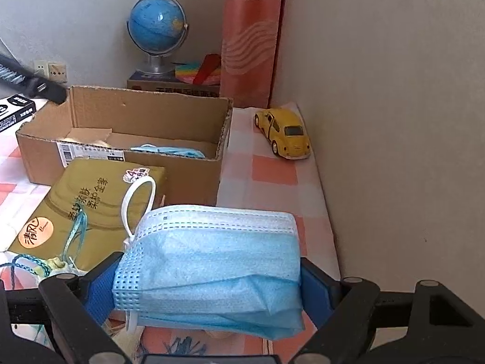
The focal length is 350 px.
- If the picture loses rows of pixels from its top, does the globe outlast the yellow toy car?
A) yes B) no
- B
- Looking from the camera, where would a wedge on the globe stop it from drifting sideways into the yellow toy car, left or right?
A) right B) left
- A
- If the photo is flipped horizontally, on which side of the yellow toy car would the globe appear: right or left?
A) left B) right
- B
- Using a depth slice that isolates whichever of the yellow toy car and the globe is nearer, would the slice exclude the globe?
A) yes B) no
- A
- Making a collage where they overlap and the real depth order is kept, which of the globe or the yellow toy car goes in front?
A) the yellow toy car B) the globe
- A
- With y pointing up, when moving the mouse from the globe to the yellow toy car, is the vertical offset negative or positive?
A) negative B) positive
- A
